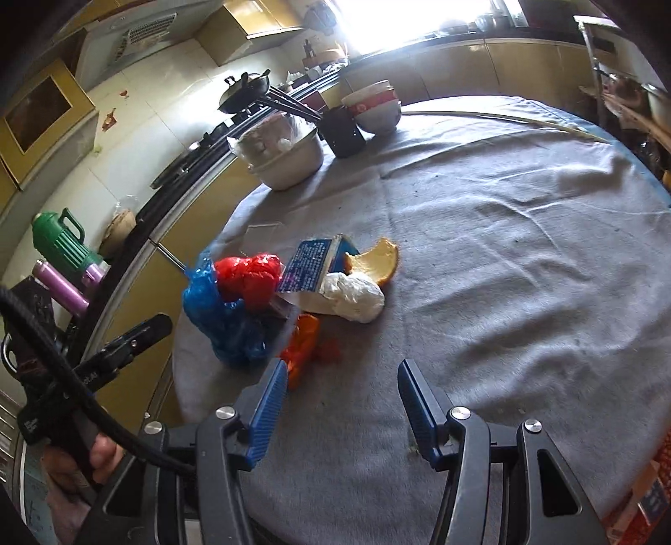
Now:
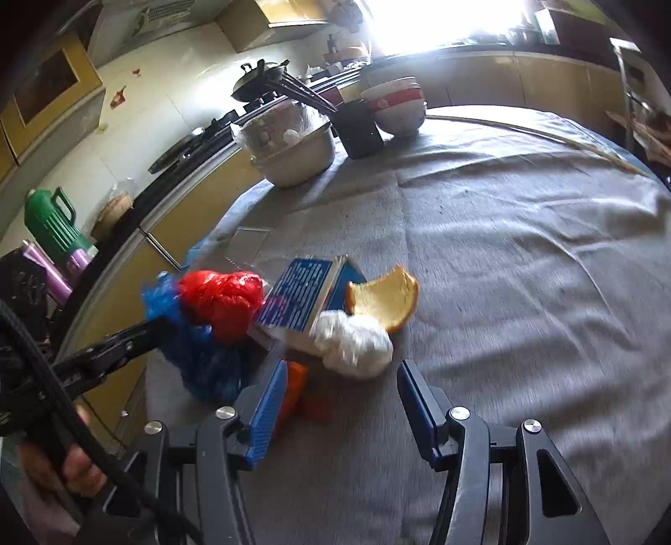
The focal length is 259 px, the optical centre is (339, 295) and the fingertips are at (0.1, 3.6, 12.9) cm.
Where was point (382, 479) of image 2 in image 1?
[387, 398]
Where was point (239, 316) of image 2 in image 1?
[266, 286]
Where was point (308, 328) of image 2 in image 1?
[318, 288]
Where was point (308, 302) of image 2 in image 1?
[316, 270]
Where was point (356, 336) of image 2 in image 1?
[354, 285]
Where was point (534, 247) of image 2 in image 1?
[493, 212]
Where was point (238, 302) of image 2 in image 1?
[264, 276]
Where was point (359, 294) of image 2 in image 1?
[354, 261]
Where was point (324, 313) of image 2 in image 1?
[329, 274]
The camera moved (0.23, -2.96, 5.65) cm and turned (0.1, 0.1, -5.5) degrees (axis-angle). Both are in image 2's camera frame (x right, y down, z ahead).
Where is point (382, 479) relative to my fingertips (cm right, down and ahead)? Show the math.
Same point in image 1: (387, 398)
Lens distortion: too large to triangulate
Depth by eye ≈ 12.2 cm
Right of the camera ≈ 2.5 cm
Down from the camera ≈ 10.8 cm
From the fingertips = (right, down, depth) − fingertips = (2.5, 10.8, 12.2) − (0.1, 3.6, 12.9) = (2.4, 7.2, -0.7) cm
Between the fingers? no
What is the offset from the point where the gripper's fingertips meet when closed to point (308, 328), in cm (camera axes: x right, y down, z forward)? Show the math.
Same point in image 1: (318, 288)
Lens distortion: small
Corrected for the turn = (318, 288) rotated by (-0.1, -0.1, 5.5) degrees = (318, 286)
Shift in y = 286 − 328 = -42 px
Pixels from centre = 286 − 295 = -9 px
Depth = (focal length × move down − pixels from centre × move ahead) ÷ shift = (259 × (-2.96) − (-9) × 5.65) ÷ (-42) = (-766.64 − (-50.85)) ÷ (-42) = -715.79 ÷ (-42) = 17.0 cm
Right of the camera = (x − centre x) × depth ÷ focal length = (308 − 339) × 17.0 ÷ 259 = -2.0 cm
Down from the camera = (y − centre y) × depth ÷ focal length = (328 − 295) × 17.0 ÷ 259 = 2.2 cm
From the fingertips = (right, down, depth) − fingertips = (-2.0, 2.2, 17.0) − (0.1, 3.6, 12.9) = (-2.1, -1.4, 4.1) cm
Between the fingers? no
